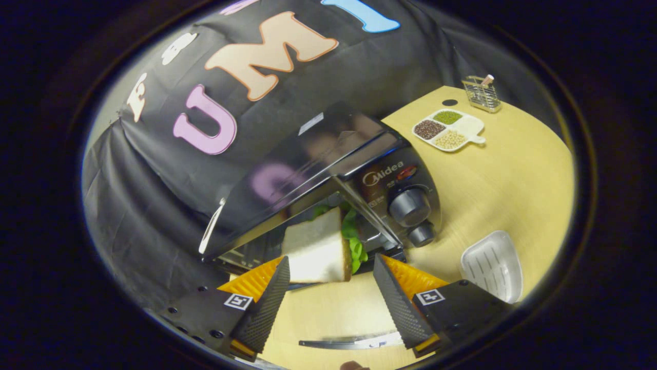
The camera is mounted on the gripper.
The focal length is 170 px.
Question: Estimate depth: the toaster oven at pixel (328, 174). Measure in centimeters. Round it.
Answer: 11 cm

Question: Estimate depth: the surface at (237, 152). Measure in centimeters. Round it.
Answer: 58 cm

Question: Estimate depth: the surface at (327, 298). Measure in centimeters. Round it.
Answer: 23 cm

Question: Estimate depth: the surface at (255, 211). Measure in centimeters. Round it.
Answer: 15 cm

Question: Estimate depth: the surface at (472, 162). Measure in centimeters. Round it.
Answer: 23 cm

Question: Estimate depth: the surface at (407, 302). Measure in centimeters. Round it.
Answer: 6 cm

Question: How far from the toaster oven at pixel (328, 174) is the surface at (342, 276)? Measure in centimeters. Round it.
Answer: 11 cm

Question: Depth of the surface at (263, 225) from the viewer? Measure in centimeters. Round it.
Answer: 13 cm

